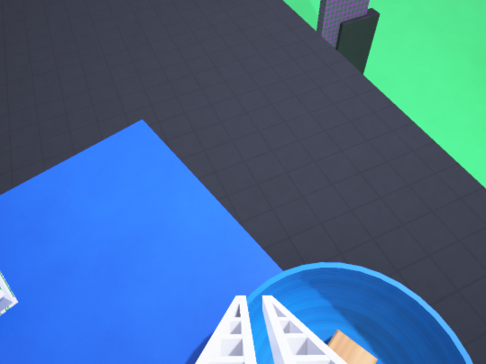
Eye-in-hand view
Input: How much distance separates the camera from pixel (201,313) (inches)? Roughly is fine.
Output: 8 in.
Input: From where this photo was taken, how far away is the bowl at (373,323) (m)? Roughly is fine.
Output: 0.20 m.
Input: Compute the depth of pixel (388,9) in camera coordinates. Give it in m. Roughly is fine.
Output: 1.97 m.
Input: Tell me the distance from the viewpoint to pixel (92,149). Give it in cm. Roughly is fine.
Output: 30 cm.
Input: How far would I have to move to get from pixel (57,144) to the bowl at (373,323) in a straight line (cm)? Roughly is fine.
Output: 28 cm.
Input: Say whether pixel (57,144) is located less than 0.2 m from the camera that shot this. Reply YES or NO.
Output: NO.
